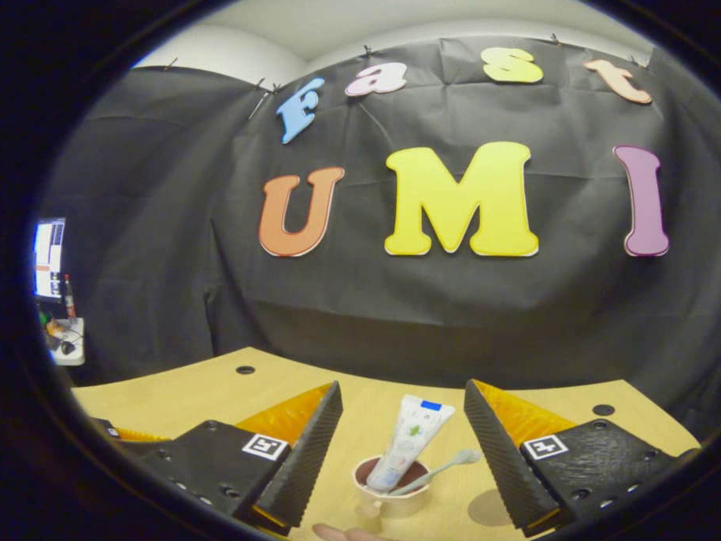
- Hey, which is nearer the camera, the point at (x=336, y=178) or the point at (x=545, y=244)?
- the point at (x=545, y=244)
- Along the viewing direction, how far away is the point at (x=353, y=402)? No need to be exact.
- about 435 mm
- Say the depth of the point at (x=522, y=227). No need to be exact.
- about 430 mm
